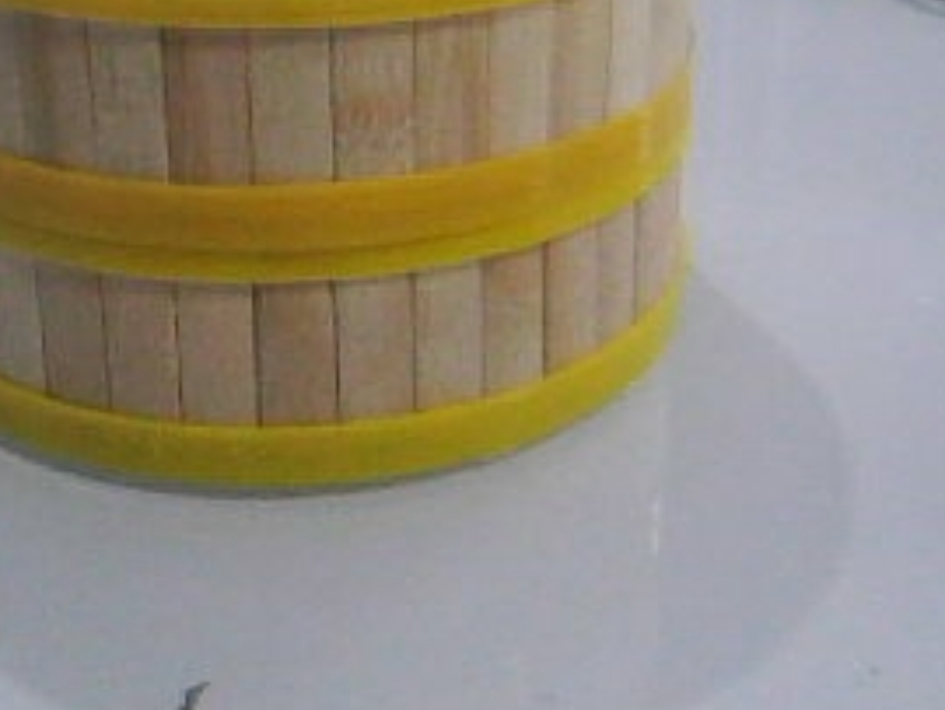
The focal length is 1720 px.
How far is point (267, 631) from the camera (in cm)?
36.1
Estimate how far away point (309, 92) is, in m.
0.37
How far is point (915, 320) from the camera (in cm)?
47.9
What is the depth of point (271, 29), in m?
0.36
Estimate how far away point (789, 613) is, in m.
0.37
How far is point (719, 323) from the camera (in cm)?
47.7
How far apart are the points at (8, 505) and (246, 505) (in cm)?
5.6
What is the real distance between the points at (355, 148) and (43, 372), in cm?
9.7
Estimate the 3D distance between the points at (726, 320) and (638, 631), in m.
0.14
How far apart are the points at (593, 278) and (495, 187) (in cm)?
4.6
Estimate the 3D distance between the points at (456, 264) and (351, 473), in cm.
5.6
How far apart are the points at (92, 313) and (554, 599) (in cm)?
12.2
